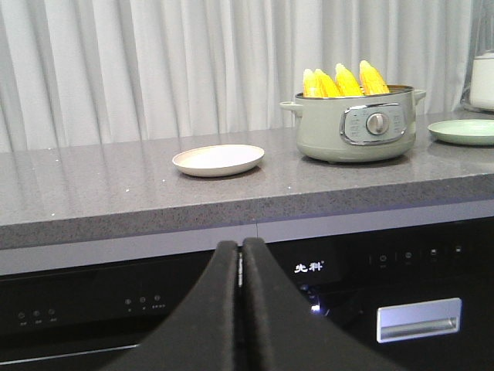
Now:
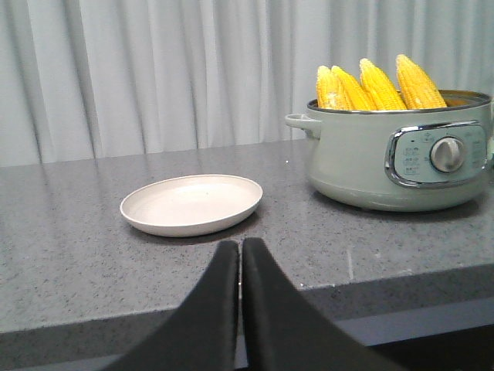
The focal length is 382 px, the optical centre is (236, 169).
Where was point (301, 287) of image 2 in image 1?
[282, 194]
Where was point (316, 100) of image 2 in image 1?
[302, 93]
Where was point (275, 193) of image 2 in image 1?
[274, 157]
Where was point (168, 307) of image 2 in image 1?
[208, 202]
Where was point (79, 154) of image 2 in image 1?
[130, 137]
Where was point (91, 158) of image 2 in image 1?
[139, 140]
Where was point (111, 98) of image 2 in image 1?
[155, 94]
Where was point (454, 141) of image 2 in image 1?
[380, 115]
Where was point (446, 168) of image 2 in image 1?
[376, 132]
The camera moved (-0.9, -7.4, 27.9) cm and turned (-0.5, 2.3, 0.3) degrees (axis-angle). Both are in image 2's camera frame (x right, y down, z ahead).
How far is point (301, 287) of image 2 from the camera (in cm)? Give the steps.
In image 1: (282, 194)
Lens distortion: small
Corrected for the turn = (282, 194) rotated by (0.5, -2.3, -0.3) degrees = (267, 190)
Parallax in y = 190 − 287 = -97 px
Pixels from centre = 190 − 169 = 21 px
Depth = (focal length × move down − pixels from centre × move ahead) ÷ parallax = (382 × (-7.4) − 21 × 27.9) ÷ (-97) = (-2826.8 − 585.9) ÷ (-97) = -3412.7 ÷ (-97) = 35.2 cm
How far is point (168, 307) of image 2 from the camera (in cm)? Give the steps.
In image 1: (208, 202)
Lens distortion: small
Corrected for the turn = (208, 202) rotated by (0.5, -2.3, -0.3) degrees = (193, 199)
Parallax in y = 199 − 307 = -108 px
Pixels from centre = 199 − 169 = 30 px
Depth = (focal length × move down − pixels from centre × move ahead) ÷ parallax = (382 × (-7.4) − 30 × 27.9) ÷ (-108) = (-2826.8 − 837) ÷ (-108) = -3663.8 ÷ (-108) = 33.9 cm
